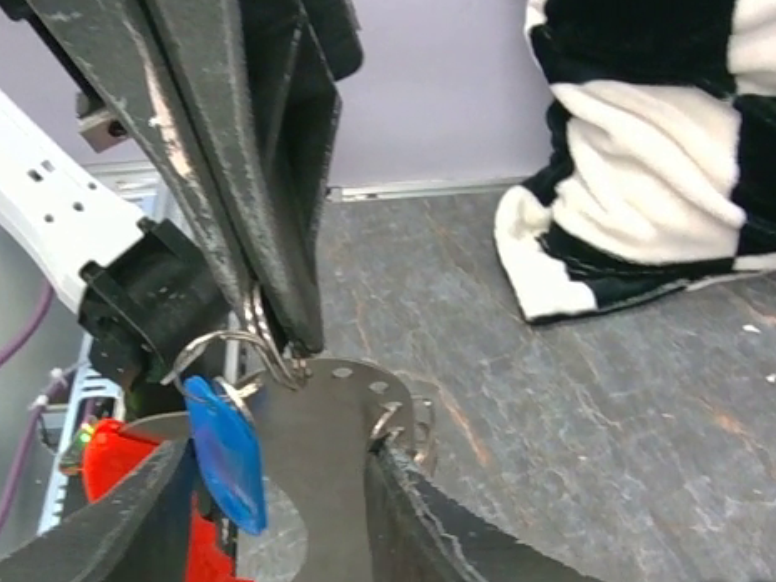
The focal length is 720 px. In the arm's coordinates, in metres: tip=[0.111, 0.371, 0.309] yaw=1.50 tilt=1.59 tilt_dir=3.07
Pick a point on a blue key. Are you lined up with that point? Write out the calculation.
Blue key: pixel (222, 432)
Where the gripper would land, going straight down: below the image
Gap right in the image ≈ -0.011 m
Gap up in the image ≈ 0.001 m
Image right, in the arm's axes = (cos(yaw), sin(yaw)) = (cos(1.50), sin(1.50)) = (0.071, 0.997)
Image up, in the arm's axes = (-sin(yaw), cos(yaw)) = (-0.997, 0.071)
Move = gap right × image right + gap up × image up = -0.011 × (0.071, 0.997) + 0.001 × (-0.997, 0.071) = (-0.002, -0.011) m
Target = tip + move = (0.111, 0.371) + (-0.002, -0.011) = (0.109, 0.360) m
Distance to move = √((-0.002)² + (-0.011)²) = 0.011 m
Lined up (within 0.02 m)? 0.011 < 0.02, so yes
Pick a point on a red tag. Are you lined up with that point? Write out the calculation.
Red tag: pixel (119, 449)
Where the gripper would land, going straight down: below the image
Gap right in the image ≈ -0.038 m
Gap up in the image ≈ 0.011 m
Image right, in the arm's axes = (cos(yaw), sin(yaw)) = (cos(1.50), sin(1.50)) = (0.071, 0.997)
Image up, in the arm's axes = (-sin(yaw), cos(yaw)) = (-0.997, 0.071)
Move = gap right × image right + gap up × image up = -0.038 × (0.071, 0.997) + 0.011 × (-0.997, 0.071) = (-0.014, -0.037) m
Target = tip + move = (0.111, 0.371) + (-0.014, -0.037) = (0.097, 0.334) m
Distance to move = √((-0.014)² + (-0.037)²) = 0.040 m
Lined up (within 0.02 m)? 0.040 ≥ 0.02, so no
